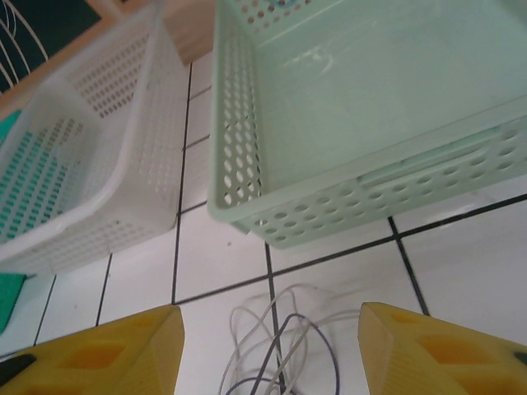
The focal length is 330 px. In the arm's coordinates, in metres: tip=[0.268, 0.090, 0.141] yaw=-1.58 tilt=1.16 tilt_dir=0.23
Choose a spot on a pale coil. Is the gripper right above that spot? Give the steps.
Pale coil: pixel (300, 336)
Going straight down, the gripper lands at: (380, 378)
Offset right in the image ≈ -0.048 m
Offset up in the image ≈ 0.030 m
Image right, in the arm's axes = (cos(yaw), sin(yaw)) = (cos(-1.58), sin(-1.58)) = (-0.009, -1.000)
Image up, in the arm's axes = (-sin(yaw), cos(yaw)) = (1.000, -0.009)
Move = offset right × image right + offset up × image up = -0.048 × (-0.009, -1.000) + 0.030 × (1.000, -0.009) = (0.030, 0.048) m
Goal = tip + move = (0.268, 0.090) + (0.030, 0.048) = (0.298, 0.138) m
Length of the move = √(0.030² + 0.048²) = 0.057 m
Lined up (within 0.02 m)? 0.057 ≥ 0.02, so no
